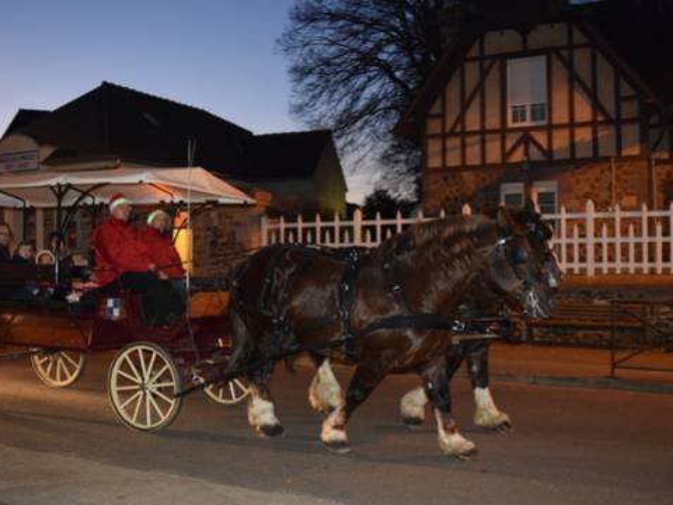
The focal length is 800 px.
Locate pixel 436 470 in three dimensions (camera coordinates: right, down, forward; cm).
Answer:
(76, 165, 604)

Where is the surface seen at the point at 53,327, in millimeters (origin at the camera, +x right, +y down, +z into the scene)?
(-2985, 793, 8386)

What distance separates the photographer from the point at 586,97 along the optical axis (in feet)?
65.8

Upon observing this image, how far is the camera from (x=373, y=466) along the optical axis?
6172mm

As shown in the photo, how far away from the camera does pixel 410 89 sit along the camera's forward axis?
2805 cm

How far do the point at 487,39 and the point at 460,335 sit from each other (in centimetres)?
1615

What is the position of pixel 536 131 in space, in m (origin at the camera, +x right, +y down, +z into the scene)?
(5.16, -3.14, 20.67)

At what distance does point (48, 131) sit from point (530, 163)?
48.4 feet

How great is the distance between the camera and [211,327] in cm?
824

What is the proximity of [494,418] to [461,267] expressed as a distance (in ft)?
5.95

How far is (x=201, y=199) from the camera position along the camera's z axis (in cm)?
960

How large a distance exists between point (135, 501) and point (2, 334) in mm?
4534

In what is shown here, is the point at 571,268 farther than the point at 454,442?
Yes

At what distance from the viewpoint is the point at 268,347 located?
7.42m

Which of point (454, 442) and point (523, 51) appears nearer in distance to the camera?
point (454, 442)

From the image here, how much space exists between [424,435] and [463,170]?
592 inches

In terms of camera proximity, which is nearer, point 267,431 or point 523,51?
point 267,431

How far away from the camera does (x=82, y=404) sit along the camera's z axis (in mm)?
8693

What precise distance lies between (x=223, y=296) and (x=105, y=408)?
67.7 inches

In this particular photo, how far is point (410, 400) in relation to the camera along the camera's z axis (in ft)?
24.8

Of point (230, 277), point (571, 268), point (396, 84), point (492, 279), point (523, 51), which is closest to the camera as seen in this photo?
point (492, 279)

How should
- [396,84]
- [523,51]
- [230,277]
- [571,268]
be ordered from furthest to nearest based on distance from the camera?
[396,84] > [523,51] > [571,268] > [230,277]

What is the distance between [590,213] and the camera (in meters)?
13.8
